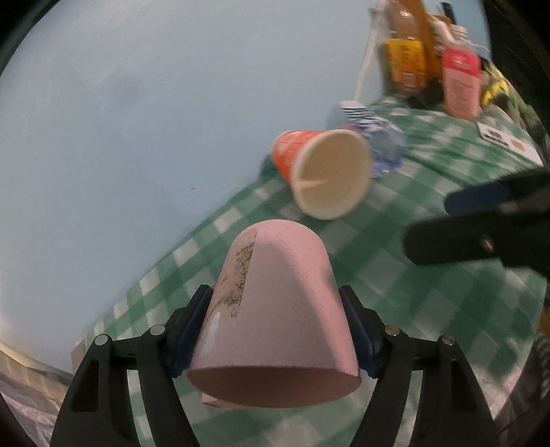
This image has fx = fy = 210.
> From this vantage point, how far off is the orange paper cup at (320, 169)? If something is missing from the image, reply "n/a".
22.5 cm
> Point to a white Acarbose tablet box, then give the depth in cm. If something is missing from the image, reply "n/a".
n/a
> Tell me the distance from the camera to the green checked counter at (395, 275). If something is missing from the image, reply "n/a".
14.8 cm
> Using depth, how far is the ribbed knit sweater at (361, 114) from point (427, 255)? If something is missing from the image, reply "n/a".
n/a
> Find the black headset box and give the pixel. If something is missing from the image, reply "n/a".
n/a
